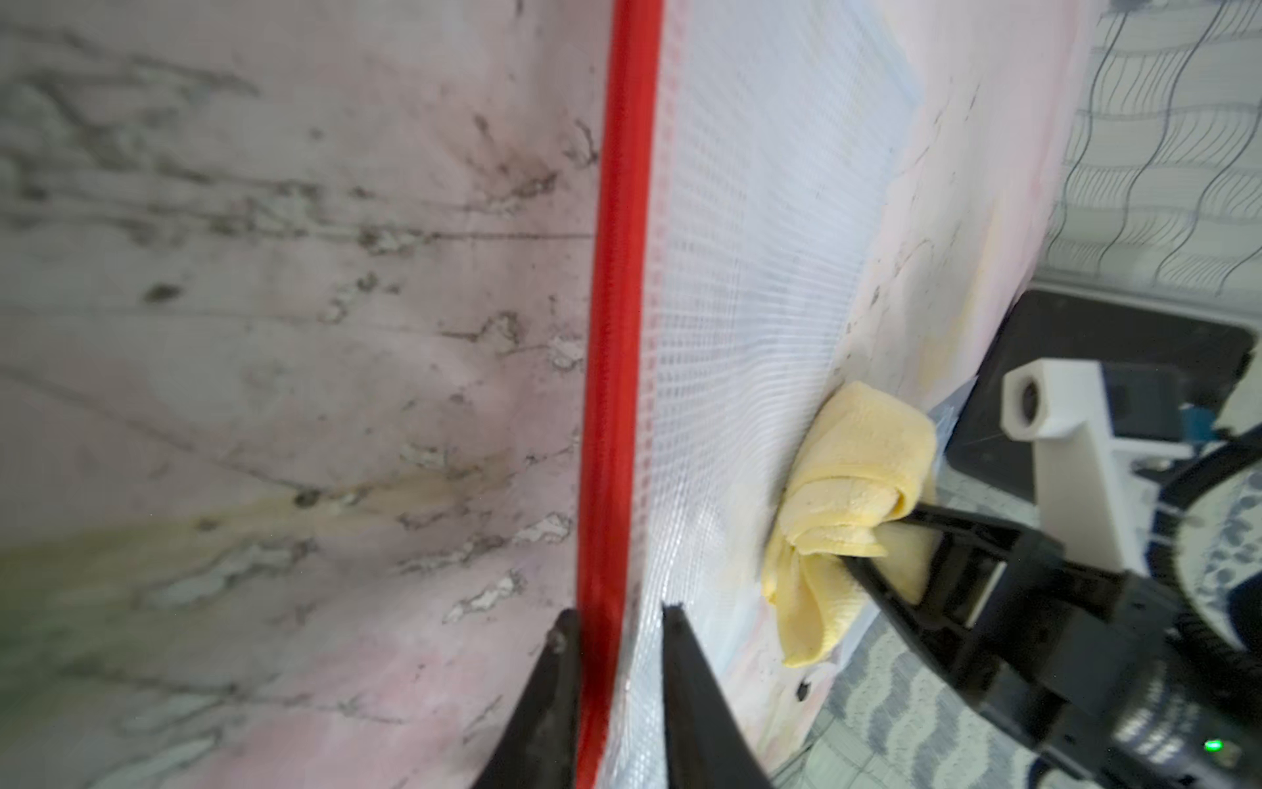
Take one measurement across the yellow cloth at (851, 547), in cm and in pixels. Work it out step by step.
True size ~ 11.0 cm
Edge pixels: (816, 660), (898, 400)
Size in pixels = sqrt((898 - 816)**2 + (660 - 400)**2) = 273 px
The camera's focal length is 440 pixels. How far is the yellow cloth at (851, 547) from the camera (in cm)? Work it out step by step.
Depth = focal length * true size / size in pixels = 440 * 11.0 / 273 = 17.7 cm
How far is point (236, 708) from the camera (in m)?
0.07
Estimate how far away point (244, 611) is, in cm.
7.0
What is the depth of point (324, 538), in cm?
7.5
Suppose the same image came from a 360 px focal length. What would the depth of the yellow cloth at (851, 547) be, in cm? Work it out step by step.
Depth = focal length * true size / size in pixels = 360 * 11.0 / 273 = 14.5 cm
